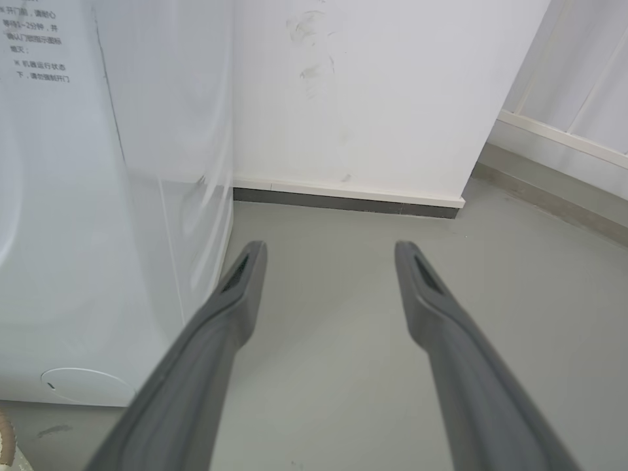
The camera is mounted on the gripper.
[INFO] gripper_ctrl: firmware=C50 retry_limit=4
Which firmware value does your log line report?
The log line reports firmware C50.

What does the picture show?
It shows two grey gripper fingers over a bare grey floor, with a white appliance on the left and white walls behind.

Not the pixel distance, the real one: how far is the white wall located at (366, 97) from the spot at pixel (120, 50)? Tell me briefly.
roughly 68.0 centimetres

Please report the distance between the lens and the white wall located at (366, 97). Tell me briefly.
79.7 centimetres from the camera.

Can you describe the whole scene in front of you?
Your two grey gripper fingers reach into view over a smooth, mostly empty grey floor. A glossy white appliance with printed Chinese text stands on the left, and a white wall with a few scuff marks and a dark strip along its base is behind. On the right, there is another pale surface with a ledge running along it.

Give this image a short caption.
Gripper above a grey floor

